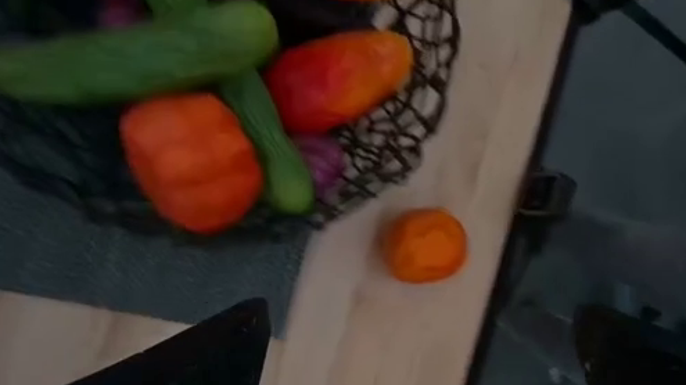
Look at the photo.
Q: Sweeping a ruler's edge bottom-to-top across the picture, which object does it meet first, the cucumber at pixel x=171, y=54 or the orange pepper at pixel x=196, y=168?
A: the orange pepper
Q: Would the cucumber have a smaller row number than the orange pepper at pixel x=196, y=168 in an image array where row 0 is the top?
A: yes
